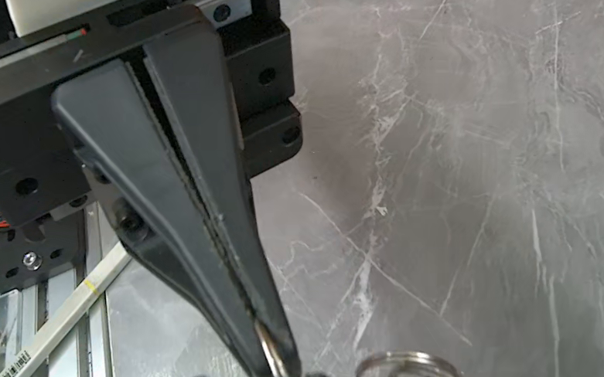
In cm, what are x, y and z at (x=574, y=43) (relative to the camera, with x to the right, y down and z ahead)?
(20.6, -10.5, 40.3)

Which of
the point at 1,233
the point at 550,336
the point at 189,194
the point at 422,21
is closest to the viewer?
the point at 189,194

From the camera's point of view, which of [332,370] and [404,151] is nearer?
[332,370]

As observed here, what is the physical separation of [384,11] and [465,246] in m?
0.22

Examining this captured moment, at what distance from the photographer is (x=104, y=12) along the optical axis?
0.455 ft

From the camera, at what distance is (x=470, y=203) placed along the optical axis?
0.35 metres

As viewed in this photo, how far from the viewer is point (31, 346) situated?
341 mm

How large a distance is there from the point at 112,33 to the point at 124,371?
254 millimetres

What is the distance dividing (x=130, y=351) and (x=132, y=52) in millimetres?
256

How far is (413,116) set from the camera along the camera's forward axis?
0.40 meters

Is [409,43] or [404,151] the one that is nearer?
[404,151]

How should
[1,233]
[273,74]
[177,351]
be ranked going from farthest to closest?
[1,233], [177,351], [273,74]

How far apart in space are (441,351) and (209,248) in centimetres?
23.0

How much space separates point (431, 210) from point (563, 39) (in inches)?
6.92

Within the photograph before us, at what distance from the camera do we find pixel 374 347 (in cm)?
31.7

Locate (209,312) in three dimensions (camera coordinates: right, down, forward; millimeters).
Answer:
(-20, 24, 113)

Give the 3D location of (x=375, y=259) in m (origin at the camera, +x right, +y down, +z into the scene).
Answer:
(0.045, 0.039, 0.344)

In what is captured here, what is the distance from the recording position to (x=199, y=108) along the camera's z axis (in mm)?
123

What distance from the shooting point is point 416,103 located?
15.78 inches

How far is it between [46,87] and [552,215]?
1.006 ft

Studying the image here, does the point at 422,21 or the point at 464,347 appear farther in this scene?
the point at 422,21

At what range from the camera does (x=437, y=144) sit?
0.38 meters

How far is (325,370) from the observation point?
315 mm
